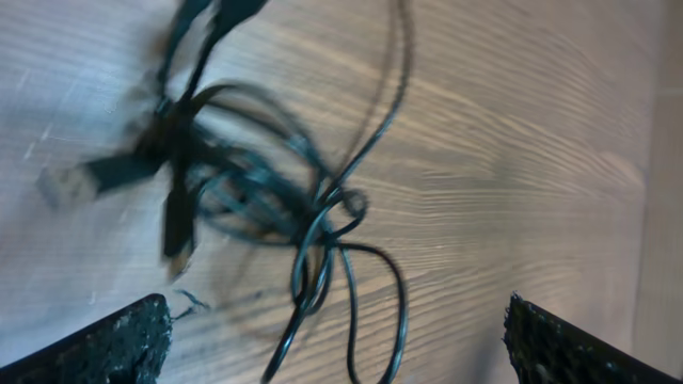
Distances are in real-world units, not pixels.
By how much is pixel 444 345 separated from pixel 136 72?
13.00 inches

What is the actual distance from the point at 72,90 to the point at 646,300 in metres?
0.926

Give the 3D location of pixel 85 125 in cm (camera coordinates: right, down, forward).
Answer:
(-12.2, -3.2, 16.3)

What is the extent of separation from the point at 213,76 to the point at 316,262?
0.443ft

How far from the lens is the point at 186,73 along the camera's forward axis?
0.612 ft

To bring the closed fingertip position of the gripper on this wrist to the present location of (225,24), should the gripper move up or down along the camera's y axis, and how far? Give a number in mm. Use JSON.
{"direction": "up", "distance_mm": 100}

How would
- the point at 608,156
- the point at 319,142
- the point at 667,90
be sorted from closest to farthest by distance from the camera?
1. the point at 319,142
2. the point at 608,156
3. the point at 667,90

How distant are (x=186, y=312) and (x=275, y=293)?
5.4 centimetres

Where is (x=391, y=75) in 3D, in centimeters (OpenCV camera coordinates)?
(3.8, -9.3, 27.3)

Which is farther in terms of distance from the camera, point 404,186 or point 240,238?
point 404,186

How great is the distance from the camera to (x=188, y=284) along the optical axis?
7.62 inches

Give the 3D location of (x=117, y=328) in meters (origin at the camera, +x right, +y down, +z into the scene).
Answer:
(-0.048, 0.029, 0.074)

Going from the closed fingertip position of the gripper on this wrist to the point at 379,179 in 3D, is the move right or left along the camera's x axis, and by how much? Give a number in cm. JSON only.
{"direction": "right", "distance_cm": 2.9}

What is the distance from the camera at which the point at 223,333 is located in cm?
20.7

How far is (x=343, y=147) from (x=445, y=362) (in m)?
0.237

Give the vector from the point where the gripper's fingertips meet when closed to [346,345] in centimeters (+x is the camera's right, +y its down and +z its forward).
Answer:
(0.4, 8.2, 16.7)

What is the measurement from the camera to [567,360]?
71 millimetres

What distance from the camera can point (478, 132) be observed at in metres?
0.344

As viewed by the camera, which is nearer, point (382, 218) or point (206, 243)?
point (206, 243)

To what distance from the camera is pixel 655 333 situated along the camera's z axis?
0.662m

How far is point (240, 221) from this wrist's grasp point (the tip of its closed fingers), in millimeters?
129

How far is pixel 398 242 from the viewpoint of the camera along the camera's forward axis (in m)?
0.288

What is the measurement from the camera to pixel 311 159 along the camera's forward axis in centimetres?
23.5

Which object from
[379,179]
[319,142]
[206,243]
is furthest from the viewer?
[379,179]

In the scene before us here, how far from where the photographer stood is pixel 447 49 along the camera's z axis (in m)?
0.311

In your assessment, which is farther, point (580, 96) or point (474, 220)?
point (580, 96)

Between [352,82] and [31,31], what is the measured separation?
175 mm
